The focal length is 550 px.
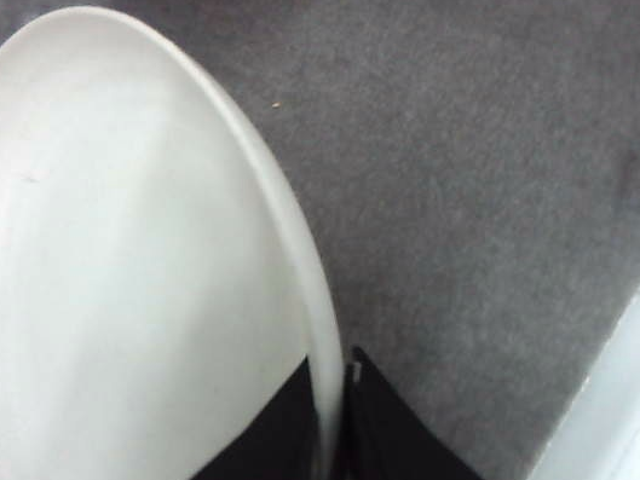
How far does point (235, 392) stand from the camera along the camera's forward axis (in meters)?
0.149

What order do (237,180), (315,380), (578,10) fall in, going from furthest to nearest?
(578,10), (237,180), (315,380)

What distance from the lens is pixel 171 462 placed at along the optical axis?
0.167 m

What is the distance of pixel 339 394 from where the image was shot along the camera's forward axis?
10.5 centimetres

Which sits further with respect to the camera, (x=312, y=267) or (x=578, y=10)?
(x=578, y=10)

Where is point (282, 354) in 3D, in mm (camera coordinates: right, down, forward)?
(-9, 28, 136)

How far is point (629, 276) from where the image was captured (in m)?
0.159

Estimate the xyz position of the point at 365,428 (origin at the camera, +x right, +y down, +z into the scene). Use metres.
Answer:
(0.008, 0.031, 0.091)

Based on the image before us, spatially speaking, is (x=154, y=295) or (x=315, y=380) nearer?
(x=315, y=380)

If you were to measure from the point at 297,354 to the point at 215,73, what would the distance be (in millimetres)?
124

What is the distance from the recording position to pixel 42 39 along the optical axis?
180 mm

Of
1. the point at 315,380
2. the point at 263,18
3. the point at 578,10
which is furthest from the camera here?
the point at 263,18

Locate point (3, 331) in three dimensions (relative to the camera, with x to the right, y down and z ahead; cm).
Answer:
(-12.5, 3.6, 22.2)

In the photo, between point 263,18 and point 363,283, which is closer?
point 363,283

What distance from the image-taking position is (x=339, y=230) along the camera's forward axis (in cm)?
18.7

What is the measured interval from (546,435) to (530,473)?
1.2 cm

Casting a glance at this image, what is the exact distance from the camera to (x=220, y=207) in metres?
0.150

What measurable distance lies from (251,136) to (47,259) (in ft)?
0.394

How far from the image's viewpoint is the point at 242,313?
14.6 centimetres

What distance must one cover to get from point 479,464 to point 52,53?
0.188m

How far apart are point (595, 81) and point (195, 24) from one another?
0.145 m

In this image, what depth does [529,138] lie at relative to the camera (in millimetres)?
170
